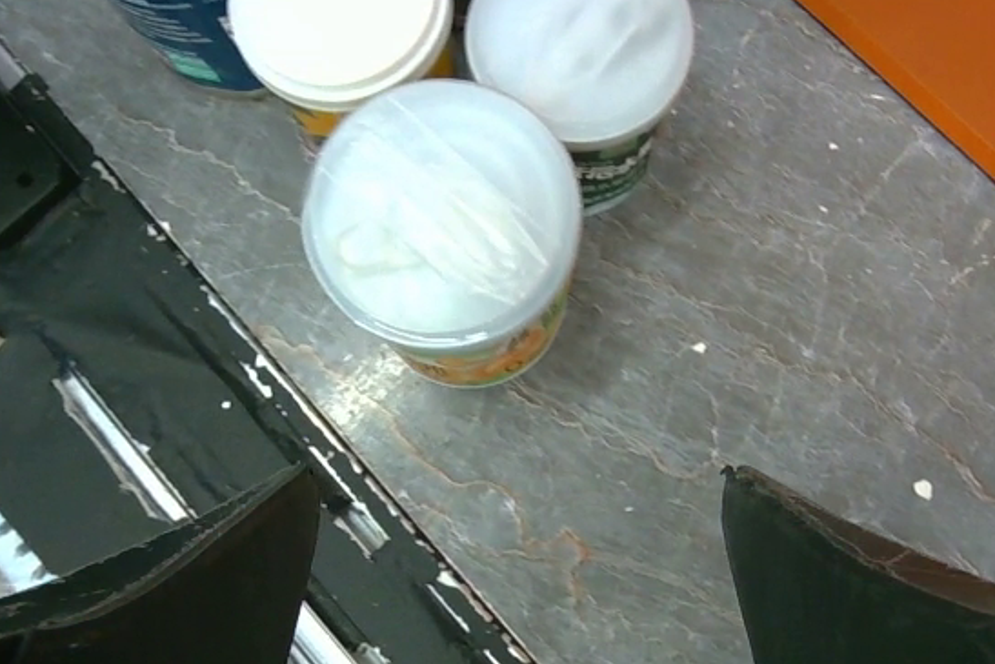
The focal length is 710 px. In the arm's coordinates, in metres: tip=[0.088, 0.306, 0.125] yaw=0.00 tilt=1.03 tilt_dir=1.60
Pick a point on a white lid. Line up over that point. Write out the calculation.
White lid: at (588, 46)
Where the gripper would land: (530, 501)
Gap right in the image ≈ 0.018 m
Gap up in the image ≈ 0.133 m
Image right, in the arm's axes = (cos(yaw), sin(yaw)) = (cos(0.00), sin(0.00)) = (1.000, 0.000)
Image up, in the arm's axes = (-sin(yaw), cos(yaw)) = (0.000, 1.000)
Move = gap right × image right + gap up × image up = 0.018 × (1.000, 0.000) + 0.133 × (0.000, 1.000) = (0.018, 0.133) m
New position = tip + move = (0.088, 0.306) + (0.018, 0.133) = (0.106, 0.439) m
Length of the move = √(0.018² + 0.133²) = 0.134 m
Already lined up (within 0.02 m)? 0.134 ≥ 0.02, so no
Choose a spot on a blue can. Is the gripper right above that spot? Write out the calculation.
Blue can: at (175, 10)
Where the gripper would land: (530, 501)
Gap right in the image ≈ -0.115 m
Gap up in the image ≈ 0.157 m
Image right, in the arm's axes = (cos(yaw), sin(yaw)) = (cos(0.00), sin(0.00)) = (1.000, 0.000)
Image up, in the arm's axes = (-sin(yaw), cos(yaw)) = (0.000, 1.000)
Move = gap right × image right + gap up × image up = -0.115 × (1.000, 0.000) + 0.157 × (0.000, 1.000) = (-0.115, 0.157) m
New position = tip + move = (0.088, 0.306) + (-0.115, 0.157) = (-0.027, 0.463) m
Length of the move = √((-0.115)² + 0.157²) = 0.195 m
Lined up (within 0.02 m)? 0.195 ≥ 0.02, so no
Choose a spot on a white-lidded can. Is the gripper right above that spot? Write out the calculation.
White-lidded can: at (330, 40)
Where the gripper would land: (530, 501)
Gap right in the image ≈ -0.057 m
Gap up in the image ≈ 0.132 m
Image right, in the arm's axes = (cos(yaw), sin(yaw)) = (cos(0.00), sin(0.00)) = (1.000, 0.000)
Image up, in the arm's axes = (-sin(yaw), cos(yaw)) = (0.000, 1.000)
Move = gap right × image right + gap up × image up = -0.057 × (1.000, 0.000) + 0.132 × (0.000, 1.000) = (-0.057, 0.132) m
New position = tip + move = (0.088, 0.306) + (-0.057, 0.132) = (0.031, 0.438) m
Length of the move = √((-0.057)² + 0.132²) = 0.144 m
Lined up (within 0.02 m)? 0.144 ≥ 0.02, so no
